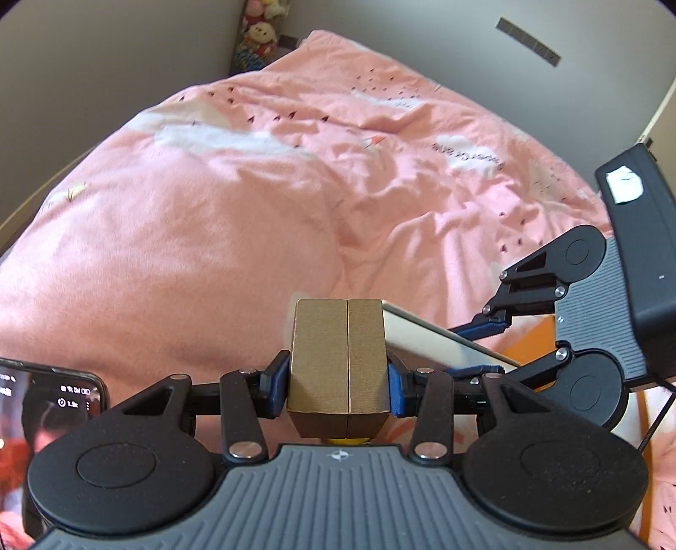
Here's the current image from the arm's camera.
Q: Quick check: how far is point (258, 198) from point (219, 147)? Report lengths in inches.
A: about 3.5 in
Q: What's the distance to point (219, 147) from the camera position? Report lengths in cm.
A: about 26.8 cm
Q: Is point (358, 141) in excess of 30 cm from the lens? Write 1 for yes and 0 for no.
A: 1
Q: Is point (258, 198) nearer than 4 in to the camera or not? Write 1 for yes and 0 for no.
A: 0
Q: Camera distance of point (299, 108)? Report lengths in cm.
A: about 48.3 cm
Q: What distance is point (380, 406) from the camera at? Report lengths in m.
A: about 0.118 m
